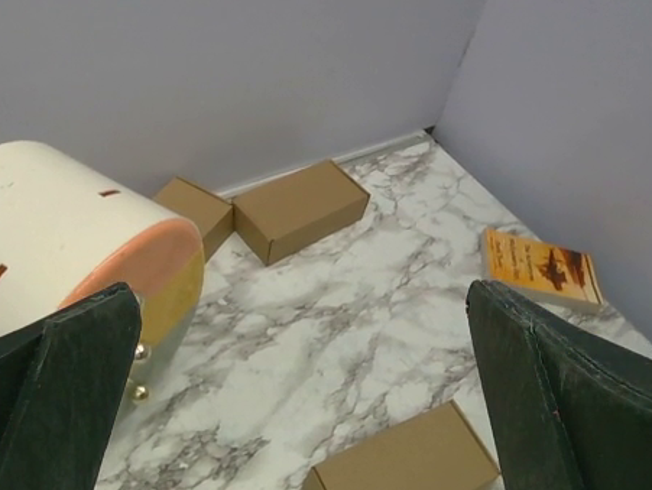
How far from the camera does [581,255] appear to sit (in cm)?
88.7

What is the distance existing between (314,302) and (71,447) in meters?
0.638

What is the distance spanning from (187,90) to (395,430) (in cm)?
46.0

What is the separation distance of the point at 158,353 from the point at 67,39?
0.325 meters

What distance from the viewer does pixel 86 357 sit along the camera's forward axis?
4.61 inches

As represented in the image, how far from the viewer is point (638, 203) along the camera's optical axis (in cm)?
81.5

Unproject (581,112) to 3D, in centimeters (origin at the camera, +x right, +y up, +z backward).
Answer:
(38.5, 20.0, -83.7)

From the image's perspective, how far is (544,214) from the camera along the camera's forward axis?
3.136 ft

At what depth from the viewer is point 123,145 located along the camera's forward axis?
2.258 feet

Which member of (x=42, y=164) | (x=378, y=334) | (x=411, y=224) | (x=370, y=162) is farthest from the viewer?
(x=370, y=162)

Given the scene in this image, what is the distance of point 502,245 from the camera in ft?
2.842

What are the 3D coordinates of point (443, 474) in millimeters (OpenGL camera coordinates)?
(118, -231, -577)

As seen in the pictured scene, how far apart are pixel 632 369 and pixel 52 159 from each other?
50.5 cm

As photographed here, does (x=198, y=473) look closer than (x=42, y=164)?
No

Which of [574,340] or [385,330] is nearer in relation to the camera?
[574,340]

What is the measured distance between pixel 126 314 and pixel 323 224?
2.175 ft

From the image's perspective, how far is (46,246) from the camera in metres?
0.418

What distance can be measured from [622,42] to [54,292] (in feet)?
2.492

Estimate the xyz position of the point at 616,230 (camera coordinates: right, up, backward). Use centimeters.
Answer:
(44.4, 2.2, -85.6)

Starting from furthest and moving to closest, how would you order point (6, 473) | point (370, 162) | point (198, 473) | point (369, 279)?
1. point (370, 162)
2. point (369, 279)
3. point (198, 473)
4. point (6, 473)

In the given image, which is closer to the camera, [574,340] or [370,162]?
[574,340]

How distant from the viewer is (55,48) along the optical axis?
554mm

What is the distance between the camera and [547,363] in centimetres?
9.9
